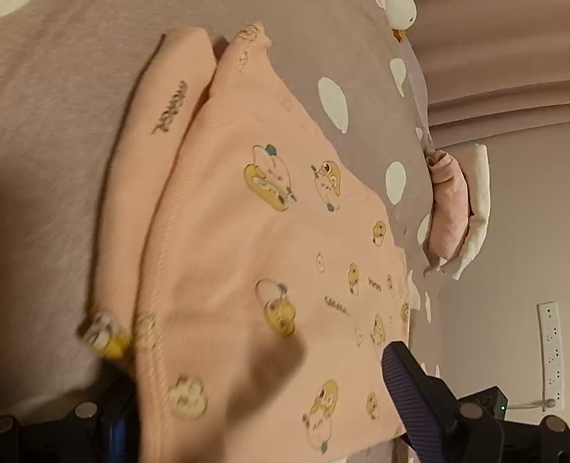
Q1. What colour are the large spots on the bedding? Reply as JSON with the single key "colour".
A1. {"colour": "white"}

Q2. How far off is the wall socket strip at 551,354 from the spot at pixel 106,184?
A2. ~53.0 inches

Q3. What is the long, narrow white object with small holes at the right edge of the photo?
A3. It is a strip of electrical sockets.

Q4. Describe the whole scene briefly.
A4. A piece of soft fabric printed with little cartoon characters lies on a bed with spotted bedding. Cushions and a curtain are in the background beside a plain wall. Dark parts of the gripper show along the bottom of the view.

